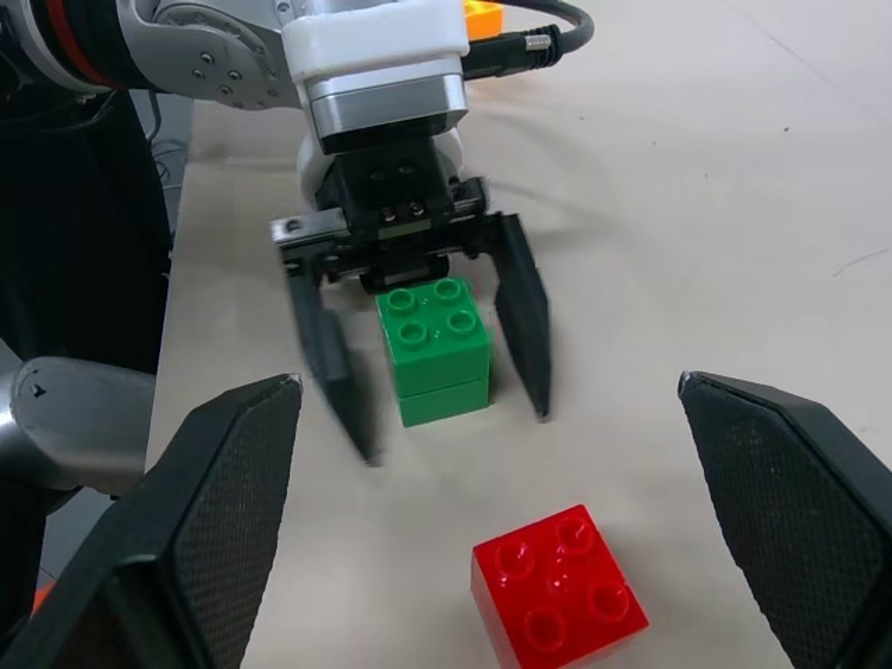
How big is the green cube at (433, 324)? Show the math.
True size: about 3.4 cm
Endpoints: (425, 284), (447, 386)
Size in the image = sqrt((447 - 425)^2 + (386 - 284)^2) = 104 px
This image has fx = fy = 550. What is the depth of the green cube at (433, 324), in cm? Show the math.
Distance from the camera = focal length * true size / size in the image = 550 * 3.4 / 104 = 18.0 cm
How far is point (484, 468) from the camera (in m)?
0.180
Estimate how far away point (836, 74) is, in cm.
33.5
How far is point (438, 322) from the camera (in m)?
0.173
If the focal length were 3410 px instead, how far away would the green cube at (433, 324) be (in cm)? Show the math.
Distance from the camera = focal length * true size / size in the image = 3410 * 3.4 / 104 = 111.5 cm
